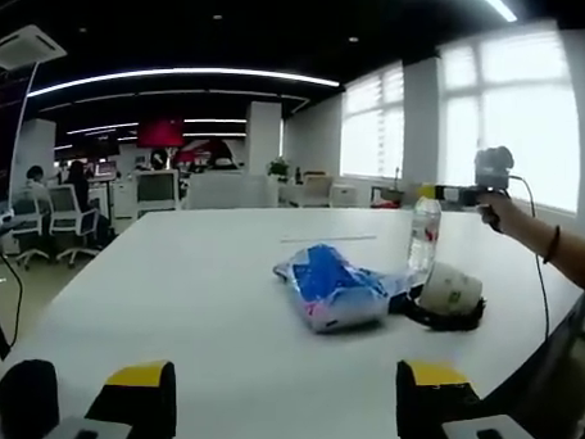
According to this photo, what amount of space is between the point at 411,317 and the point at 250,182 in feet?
4.162

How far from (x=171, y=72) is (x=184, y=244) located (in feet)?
13.411

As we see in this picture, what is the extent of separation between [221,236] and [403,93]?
11.652 feet

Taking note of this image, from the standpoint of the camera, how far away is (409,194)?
115.80 inches

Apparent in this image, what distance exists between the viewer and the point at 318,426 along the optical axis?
6.28 inches

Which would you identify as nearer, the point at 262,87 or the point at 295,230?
the point at 295,230

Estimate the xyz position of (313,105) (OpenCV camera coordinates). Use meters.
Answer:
(0.488, -2.655, 5.969)

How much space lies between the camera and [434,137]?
285.2 centimetres

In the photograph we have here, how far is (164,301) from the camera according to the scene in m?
0.345

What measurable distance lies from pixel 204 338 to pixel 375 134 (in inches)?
169.87

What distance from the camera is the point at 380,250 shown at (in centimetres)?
63.9

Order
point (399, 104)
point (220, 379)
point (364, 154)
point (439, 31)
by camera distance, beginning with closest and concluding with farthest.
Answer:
point (220, 379), point (439, 31), point (399, 104), point (364, 154)

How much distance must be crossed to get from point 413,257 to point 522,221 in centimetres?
23.2

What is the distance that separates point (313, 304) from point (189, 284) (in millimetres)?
222

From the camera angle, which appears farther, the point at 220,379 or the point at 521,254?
the point at 521,254

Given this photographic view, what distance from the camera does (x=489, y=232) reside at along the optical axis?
3.021 ft

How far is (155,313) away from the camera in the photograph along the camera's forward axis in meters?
0.308

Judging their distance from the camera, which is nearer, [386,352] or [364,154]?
[386,352]

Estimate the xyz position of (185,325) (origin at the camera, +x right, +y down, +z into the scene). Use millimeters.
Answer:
(-129, 125, 292)

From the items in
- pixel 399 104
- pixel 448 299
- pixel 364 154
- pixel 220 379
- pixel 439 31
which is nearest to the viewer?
pixel 220 379

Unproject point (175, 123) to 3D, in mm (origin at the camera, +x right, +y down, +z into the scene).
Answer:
(-1507, -1253, 3143)

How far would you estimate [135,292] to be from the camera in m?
0.363

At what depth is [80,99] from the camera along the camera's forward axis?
3.802m
